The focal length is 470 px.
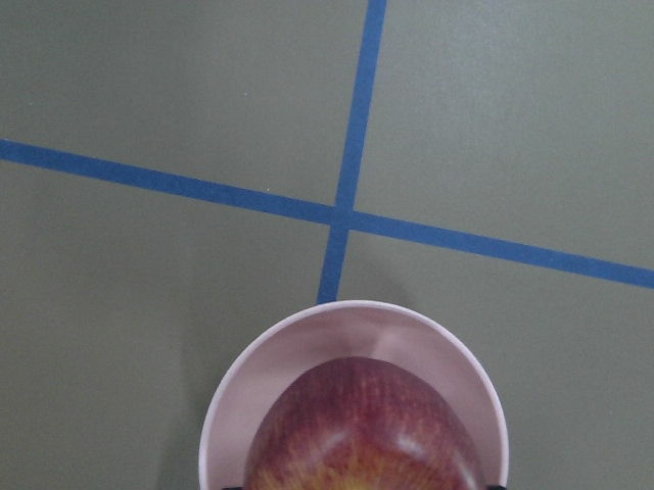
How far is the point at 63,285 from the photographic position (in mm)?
231

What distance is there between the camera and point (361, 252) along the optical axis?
24.6 centimetres

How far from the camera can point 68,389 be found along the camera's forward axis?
228mm

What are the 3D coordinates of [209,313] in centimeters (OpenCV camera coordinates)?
(-5.8, 3.3, 23.6)

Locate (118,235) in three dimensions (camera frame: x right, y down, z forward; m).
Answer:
(-0.103, -0.006, 0.235)

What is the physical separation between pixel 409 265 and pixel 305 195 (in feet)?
0.215

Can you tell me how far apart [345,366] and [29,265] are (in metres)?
0.162

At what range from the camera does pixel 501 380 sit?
24.9 centimetres

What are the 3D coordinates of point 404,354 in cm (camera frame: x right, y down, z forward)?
(3.6, 5.1, 22.4)

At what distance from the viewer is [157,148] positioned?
23.9cm

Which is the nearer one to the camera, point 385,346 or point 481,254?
point 385,346

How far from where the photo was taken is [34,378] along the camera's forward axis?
227 mm

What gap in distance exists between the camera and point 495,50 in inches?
10.18

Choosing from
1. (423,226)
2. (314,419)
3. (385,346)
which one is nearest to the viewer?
(314,419)

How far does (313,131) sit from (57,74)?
0.429ft

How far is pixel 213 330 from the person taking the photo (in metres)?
0.236

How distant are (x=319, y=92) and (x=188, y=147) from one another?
73 millimetres

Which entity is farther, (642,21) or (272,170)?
(642,21)

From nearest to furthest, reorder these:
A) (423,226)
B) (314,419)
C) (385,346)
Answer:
(314,419), (385,346), (423,226)

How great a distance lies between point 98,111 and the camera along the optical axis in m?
0.237

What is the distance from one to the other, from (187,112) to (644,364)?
27.7 cm

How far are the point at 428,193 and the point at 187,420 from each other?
0.549 feet

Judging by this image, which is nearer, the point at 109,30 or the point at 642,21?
the point at 109,30
